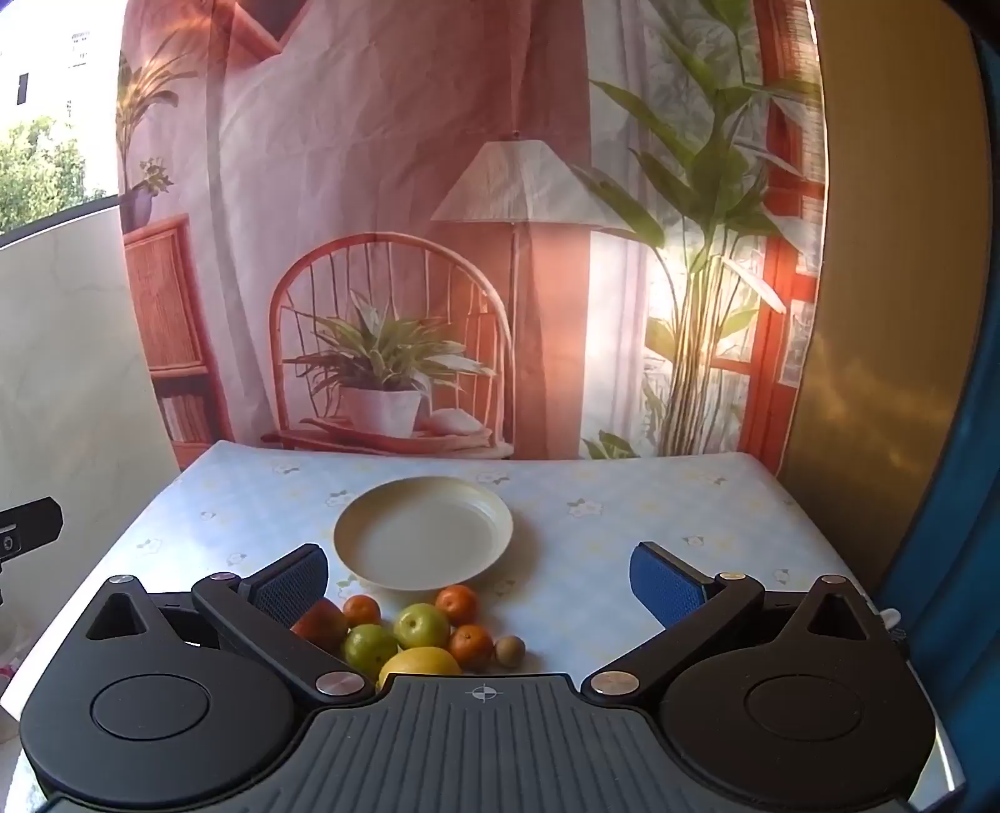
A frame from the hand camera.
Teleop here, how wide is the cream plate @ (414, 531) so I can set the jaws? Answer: 19.3 centimetres
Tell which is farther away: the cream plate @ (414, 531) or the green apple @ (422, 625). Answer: the cream plate
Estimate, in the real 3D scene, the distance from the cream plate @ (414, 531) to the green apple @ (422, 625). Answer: 17.0 centimetres
